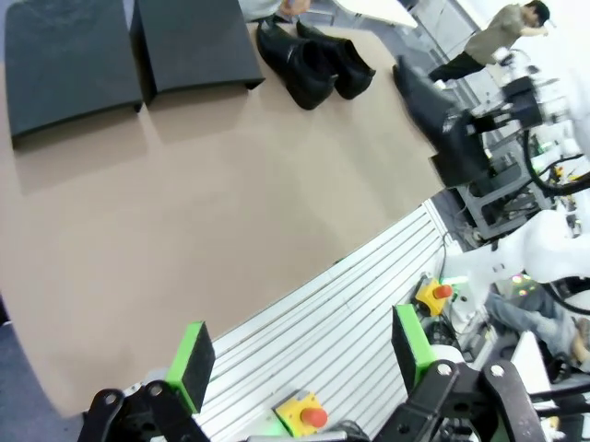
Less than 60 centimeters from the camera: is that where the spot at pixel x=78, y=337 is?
yes

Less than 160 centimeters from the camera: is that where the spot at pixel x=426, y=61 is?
no

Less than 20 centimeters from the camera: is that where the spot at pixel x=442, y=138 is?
no

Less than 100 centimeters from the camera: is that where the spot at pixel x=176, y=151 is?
yes

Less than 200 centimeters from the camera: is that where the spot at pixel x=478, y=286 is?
yes

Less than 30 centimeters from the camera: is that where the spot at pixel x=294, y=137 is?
no

